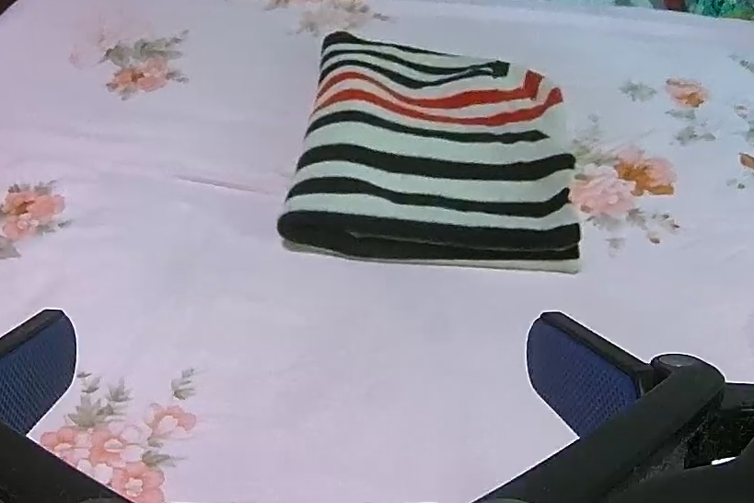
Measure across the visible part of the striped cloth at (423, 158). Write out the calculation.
Physical size ≈ 20.8 cm
Edge pixels: (306, 137), (569, 184)
Size in pixels = √((569 - 306)² + (184 - 137)²) = 267 px
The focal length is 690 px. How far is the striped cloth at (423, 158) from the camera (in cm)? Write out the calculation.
Depth = focal length × physical size / size in pixels = 690 × 20.8 / 267 = 53.8 cm
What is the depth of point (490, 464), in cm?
35.7
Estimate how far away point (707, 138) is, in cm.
61.4
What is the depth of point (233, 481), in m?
0.354
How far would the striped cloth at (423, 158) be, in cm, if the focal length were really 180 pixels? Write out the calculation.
Depth = focal length × physical size / size in pixels = 180 × 20.8 / 267 = 14.0 cm
